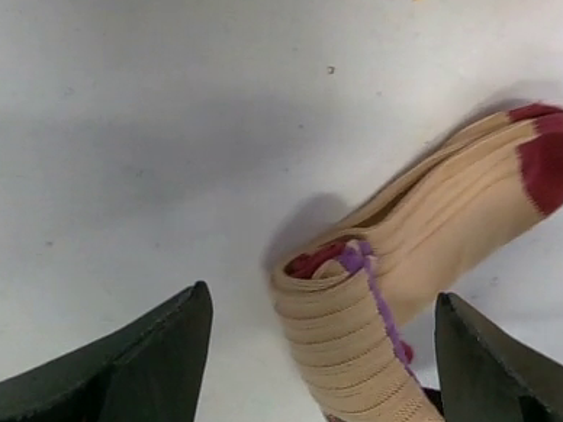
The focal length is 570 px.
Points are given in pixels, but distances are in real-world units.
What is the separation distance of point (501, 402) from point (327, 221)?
15.5 cm

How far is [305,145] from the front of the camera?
0.214 m

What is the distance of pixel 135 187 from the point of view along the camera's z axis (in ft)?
0.628

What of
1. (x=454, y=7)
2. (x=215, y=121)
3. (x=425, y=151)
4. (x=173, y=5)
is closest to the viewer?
(x=173, y=5)

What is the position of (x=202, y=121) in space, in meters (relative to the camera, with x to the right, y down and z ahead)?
(-0.025, -0.029, 0.192)

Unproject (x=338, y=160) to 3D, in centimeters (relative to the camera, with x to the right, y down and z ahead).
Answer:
(2.3, -2.0, 22.4)

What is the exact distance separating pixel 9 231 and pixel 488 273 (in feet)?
0.767

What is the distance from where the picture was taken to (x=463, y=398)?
0.109 m

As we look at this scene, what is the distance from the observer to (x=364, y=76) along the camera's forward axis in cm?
21.4

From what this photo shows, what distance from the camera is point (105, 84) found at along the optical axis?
0.174 meters

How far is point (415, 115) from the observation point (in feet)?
0.765

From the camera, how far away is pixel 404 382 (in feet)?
0.699

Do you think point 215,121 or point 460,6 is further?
point 460,6

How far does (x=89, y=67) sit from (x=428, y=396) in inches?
6.69

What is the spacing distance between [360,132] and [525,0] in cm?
9.4

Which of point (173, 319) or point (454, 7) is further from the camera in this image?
point (454, 7)

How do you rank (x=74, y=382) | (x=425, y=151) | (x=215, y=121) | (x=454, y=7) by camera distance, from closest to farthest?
(x=74, y=382), (x=215, y=121), (x=454, y=7), (x=425, y=151)

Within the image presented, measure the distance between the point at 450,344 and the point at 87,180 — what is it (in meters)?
0.121

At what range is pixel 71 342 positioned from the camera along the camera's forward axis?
20.4 cm

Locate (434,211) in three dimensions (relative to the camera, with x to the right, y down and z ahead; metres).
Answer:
(0.069, 0.000, 0.251)

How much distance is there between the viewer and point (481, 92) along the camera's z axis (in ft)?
0.803

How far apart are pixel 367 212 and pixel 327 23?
7.9 cm

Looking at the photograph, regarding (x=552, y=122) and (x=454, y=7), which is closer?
(x=454, y=7)
